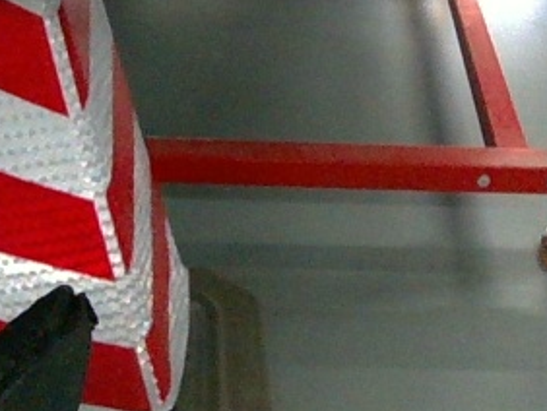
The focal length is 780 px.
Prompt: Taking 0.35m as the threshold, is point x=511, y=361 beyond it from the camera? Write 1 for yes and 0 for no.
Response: 1

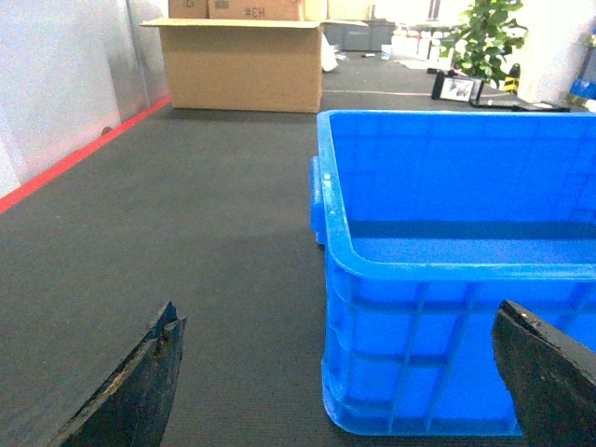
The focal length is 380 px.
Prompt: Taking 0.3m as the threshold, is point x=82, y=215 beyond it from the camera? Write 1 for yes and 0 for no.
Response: 1

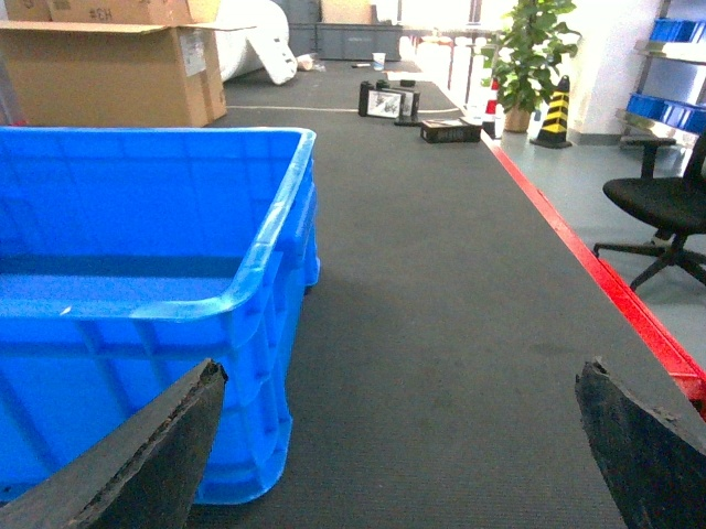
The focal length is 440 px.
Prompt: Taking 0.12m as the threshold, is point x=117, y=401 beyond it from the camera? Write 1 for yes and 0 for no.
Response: 1

